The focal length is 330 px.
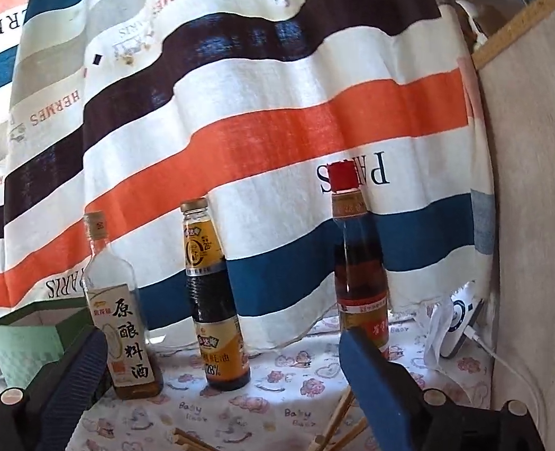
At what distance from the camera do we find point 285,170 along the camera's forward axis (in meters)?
0.35

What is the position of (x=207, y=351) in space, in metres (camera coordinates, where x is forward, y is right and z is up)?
(0.375, -0.084, -0.157)

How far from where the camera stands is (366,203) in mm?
378

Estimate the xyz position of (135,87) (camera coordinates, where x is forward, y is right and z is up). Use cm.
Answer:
(37.1, -18.0, 18.6)

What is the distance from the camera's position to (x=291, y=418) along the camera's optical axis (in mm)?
336

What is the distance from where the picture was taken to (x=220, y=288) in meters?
0.37

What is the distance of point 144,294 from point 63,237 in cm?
17.3

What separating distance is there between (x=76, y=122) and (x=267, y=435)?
1.705 ft

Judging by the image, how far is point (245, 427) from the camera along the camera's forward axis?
1.125 feet

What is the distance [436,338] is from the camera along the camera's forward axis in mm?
357

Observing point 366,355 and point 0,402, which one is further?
point 366,355

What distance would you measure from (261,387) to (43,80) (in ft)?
1.76

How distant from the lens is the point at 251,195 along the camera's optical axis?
326 mm

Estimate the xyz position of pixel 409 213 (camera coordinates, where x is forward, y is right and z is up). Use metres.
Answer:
(0.329, 0.143, 0.014)

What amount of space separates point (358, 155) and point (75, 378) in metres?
0.35

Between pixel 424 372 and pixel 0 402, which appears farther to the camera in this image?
pixel 424 372

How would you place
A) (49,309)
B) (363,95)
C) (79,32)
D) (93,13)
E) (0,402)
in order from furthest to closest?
1. (49,309)
2. (79,32)
3. (93,13)
4. (363,95)
5. (0,402)

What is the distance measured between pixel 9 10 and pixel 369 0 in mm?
577

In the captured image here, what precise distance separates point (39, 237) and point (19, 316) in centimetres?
15.6

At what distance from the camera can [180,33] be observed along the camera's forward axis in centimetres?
31.0

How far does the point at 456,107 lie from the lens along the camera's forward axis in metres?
0.31

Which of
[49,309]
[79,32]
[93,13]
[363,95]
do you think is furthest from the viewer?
[49,309]
